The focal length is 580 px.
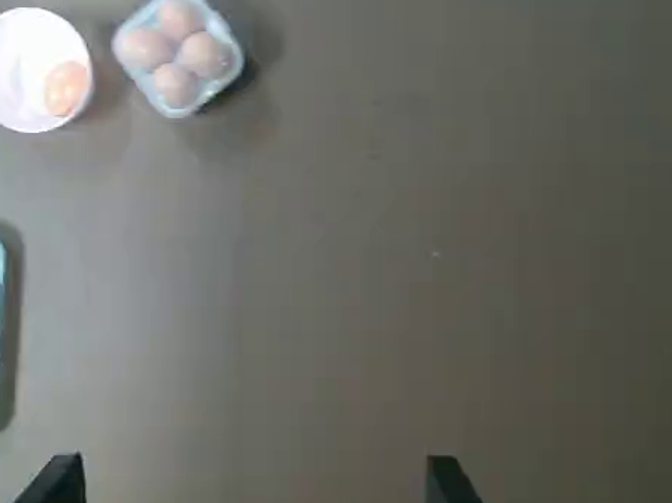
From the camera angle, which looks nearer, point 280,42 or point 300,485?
point 280,42

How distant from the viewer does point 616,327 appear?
2.090 ft

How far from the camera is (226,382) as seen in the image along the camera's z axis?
0.628 metres

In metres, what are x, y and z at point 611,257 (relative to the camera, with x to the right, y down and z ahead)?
(0.289, 0.007, 0.630)

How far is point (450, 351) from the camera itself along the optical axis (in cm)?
63.3

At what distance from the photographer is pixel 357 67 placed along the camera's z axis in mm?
602

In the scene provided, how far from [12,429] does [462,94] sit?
615mm

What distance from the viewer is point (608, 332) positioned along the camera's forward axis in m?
0.637

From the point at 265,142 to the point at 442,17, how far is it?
0.726 feet

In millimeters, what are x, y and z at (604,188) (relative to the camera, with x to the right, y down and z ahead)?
(277, -65, 623)

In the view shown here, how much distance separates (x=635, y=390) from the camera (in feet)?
2.114

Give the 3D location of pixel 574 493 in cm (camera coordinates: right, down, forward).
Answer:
(26.2, 26.8, 65.3)

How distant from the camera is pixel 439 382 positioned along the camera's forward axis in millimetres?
636

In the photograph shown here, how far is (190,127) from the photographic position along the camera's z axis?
601mm

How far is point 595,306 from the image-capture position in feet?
2.081

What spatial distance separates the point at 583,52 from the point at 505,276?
0.241 m

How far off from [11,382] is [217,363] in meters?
0.236

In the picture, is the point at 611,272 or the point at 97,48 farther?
the point at 611,272

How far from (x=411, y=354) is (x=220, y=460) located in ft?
0.800

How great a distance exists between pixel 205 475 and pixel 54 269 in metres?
0.284
